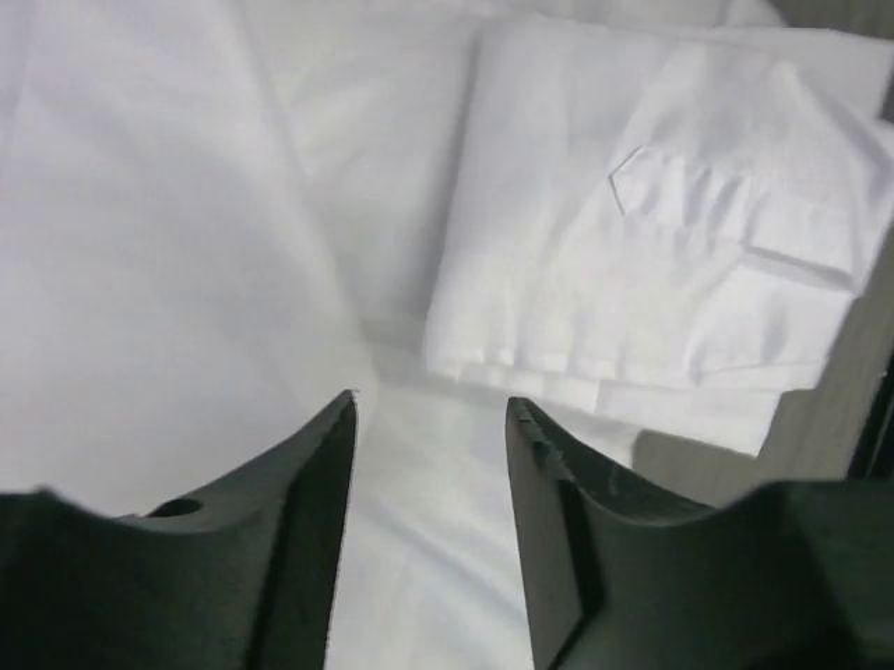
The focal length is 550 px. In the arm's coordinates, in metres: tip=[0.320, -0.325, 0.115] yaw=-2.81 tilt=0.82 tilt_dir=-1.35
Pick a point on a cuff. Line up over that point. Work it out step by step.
Cuff: at (657, 265)
Spot straight below the gripper: (413, 366)
Offset right in the picture ≈ 0.109 m
Offset up in the picture ≈ 0.044 m
Picture right, in the arm's axes = (cos(yaw), sin(yaw)) = (cos(-2.81), sin(-2.81)) = (-0.946, -0.326)
Picture up, in the arm's axes = (-sin(yaw), cos(yaw)) = (0.326, -0.946)
Move = offset right × picture right + offset up × picture up = 0.109 × (-0.946, -0.326) + 0.044 × (0.326, -0.946) = (-0.089, -0.077) m
New position = tip + move = (0.320, -0.325) + (-0.089, -0.077) = (0.231, -0.402) m
Length of the move = √((-0.089)² + (-0.077)²) = 0.118 m
Lined up already (within 0.02 m)? 0.118 ≥ 0.02, so no
